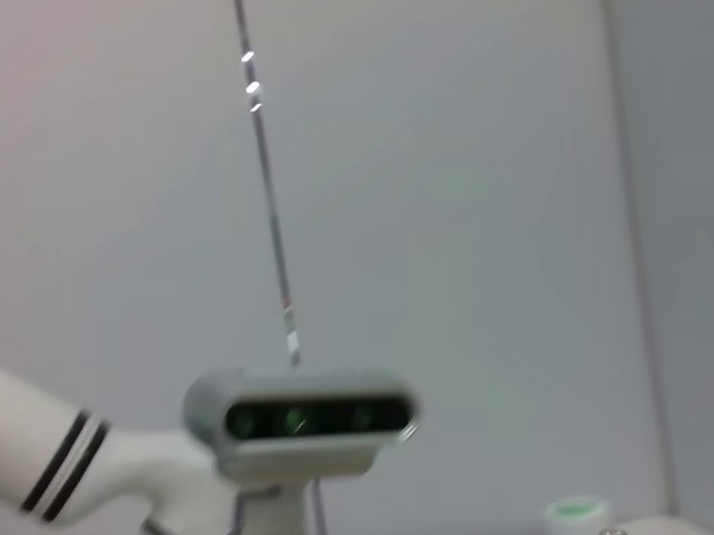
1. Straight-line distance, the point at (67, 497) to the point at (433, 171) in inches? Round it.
19 in
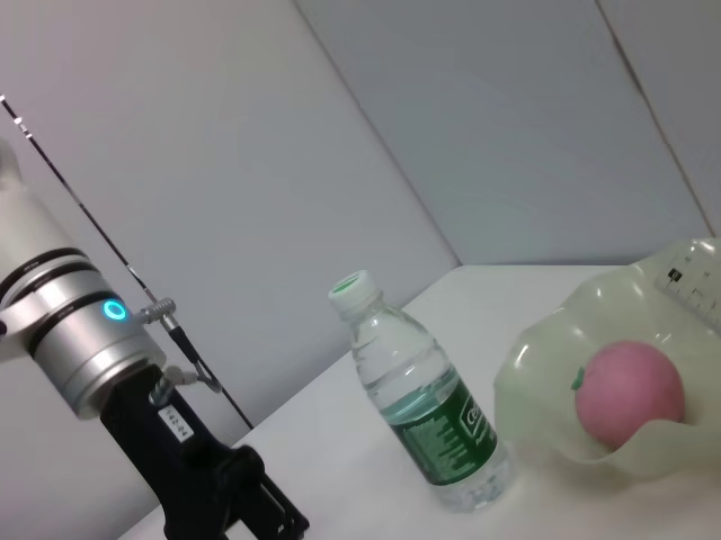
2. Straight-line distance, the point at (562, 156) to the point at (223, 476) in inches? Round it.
17 in
